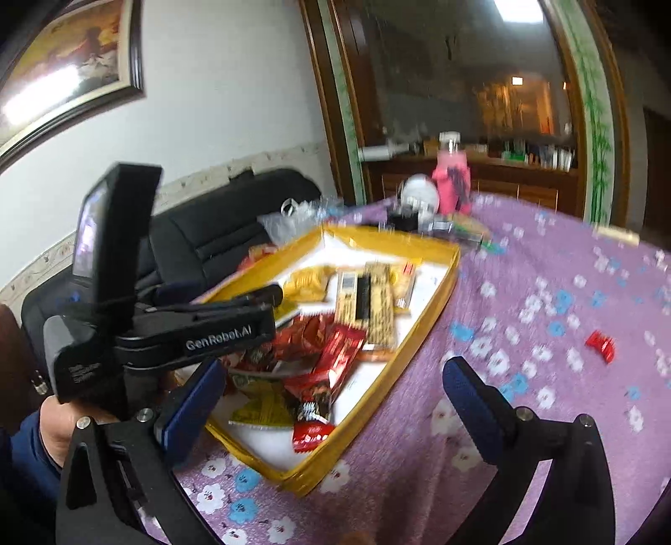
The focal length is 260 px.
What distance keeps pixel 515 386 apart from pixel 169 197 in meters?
1.488

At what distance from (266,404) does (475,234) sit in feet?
1.216

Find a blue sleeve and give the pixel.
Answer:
[31,452]

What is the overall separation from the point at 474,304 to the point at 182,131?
5.005 ft

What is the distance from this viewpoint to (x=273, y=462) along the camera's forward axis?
5.85 inches

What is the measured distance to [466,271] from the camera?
12.55 inches

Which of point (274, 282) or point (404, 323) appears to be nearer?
point (404, 323)

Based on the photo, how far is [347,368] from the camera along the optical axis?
20.1cm

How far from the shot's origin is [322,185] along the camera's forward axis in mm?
1838

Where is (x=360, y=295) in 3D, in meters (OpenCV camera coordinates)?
(0.026, 0.013, 0.255)

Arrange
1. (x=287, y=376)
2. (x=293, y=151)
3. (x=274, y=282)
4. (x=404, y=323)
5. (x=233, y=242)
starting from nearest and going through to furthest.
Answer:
1. (x=287, y=376)
2. (x=404, y=323)
3. (x=274, y=282)
4. (x=233, y=242)
5. (x=293, y=151)

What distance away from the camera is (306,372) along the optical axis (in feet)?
0.662

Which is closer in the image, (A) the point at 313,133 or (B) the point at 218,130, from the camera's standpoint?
(B) the point at 218,130

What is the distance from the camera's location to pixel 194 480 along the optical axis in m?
0.131

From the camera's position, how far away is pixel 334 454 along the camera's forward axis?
5.39 inches

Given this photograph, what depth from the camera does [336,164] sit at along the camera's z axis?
1.606 m

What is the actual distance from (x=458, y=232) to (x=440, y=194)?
178mm

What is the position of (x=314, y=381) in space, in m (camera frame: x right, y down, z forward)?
(-0.015, 0.078, 0.192)
